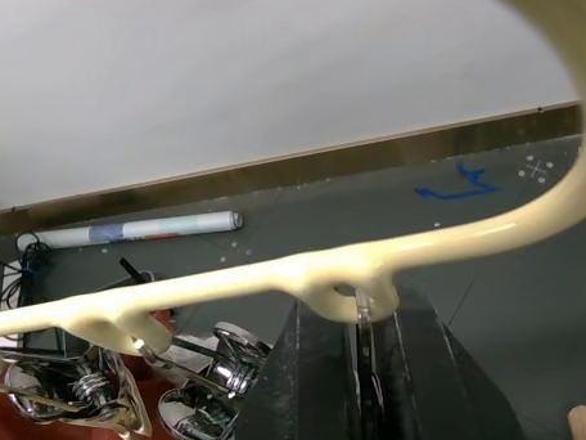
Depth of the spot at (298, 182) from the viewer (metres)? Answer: 1.102 metres
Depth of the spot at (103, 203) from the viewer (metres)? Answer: 1.175 metres
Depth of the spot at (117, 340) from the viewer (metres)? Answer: 0.082 metres
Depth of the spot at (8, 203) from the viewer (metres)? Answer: 1.184 metres
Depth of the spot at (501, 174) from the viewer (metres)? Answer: 0.973 metres
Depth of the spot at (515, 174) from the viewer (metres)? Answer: 0.965 metres
